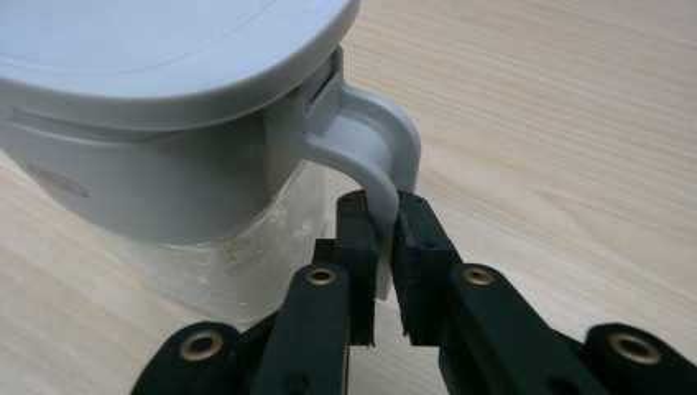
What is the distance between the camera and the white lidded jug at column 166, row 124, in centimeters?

5.3 cm

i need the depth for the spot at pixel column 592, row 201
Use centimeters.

19.3 cm

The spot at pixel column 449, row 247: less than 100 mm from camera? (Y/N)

Y

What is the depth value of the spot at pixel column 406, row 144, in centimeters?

10.2 cm

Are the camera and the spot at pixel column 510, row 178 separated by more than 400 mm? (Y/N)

N

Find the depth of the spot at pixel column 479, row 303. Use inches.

2.5 in

